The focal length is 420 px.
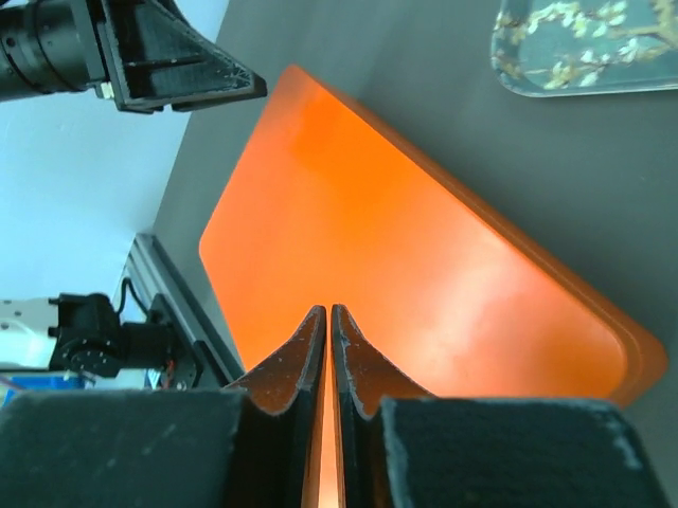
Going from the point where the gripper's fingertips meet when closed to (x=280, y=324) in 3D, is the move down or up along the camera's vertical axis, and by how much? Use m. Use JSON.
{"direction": "down", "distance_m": 0.027}

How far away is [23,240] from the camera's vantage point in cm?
69.9

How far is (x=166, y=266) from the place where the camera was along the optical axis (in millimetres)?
680

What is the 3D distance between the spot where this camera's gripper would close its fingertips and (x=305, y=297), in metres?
0.132

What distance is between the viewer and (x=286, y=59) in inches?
19.18

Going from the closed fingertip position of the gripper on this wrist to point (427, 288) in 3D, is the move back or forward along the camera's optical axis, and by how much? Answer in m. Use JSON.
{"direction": "forward", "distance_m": 0.061}

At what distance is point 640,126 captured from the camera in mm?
211

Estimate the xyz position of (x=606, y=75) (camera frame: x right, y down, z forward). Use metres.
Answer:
(0.146, -0.100, 0.224)

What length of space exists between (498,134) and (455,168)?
36 mm

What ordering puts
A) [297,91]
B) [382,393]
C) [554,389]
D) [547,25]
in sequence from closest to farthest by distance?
[382,393] < [554,389] < [547,25] < [297,91]

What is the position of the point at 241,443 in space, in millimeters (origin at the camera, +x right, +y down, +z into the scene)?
(-8, 14, 32)

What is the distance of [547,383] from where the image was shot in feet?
0.529

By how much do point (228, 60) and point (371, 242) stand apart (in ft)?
0.502

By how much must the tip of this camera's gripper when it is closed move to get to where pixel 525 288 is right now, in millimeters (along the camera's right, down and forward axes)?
(82, -7, 25)

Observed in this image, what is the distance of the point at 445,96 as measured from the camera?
307mm

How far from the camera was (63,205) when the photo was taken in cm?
70.8

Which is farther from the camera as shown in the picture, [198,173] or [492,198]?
[198,173]

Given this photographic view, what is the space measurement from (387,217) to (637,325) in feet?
0.429

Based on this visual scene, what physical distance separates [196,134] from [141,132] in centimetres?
13.8

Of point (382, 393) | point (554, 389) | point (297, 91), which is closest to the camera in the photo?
point (382, 393)

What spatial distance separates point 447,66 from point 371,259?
17.3cm

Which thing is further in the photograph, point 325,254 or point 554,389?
point 325,254

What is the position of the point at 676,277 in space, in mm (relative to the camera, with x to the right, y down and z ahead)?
(157, 9, 190)

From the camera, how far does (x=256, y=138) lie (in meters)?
0.365

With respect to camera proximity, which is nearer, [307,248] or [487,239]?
[487,239]

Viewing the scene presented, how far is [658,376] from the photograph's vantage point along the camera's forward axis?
18.3 centimetres

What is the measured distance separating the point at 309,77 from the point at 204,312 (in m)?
0.341
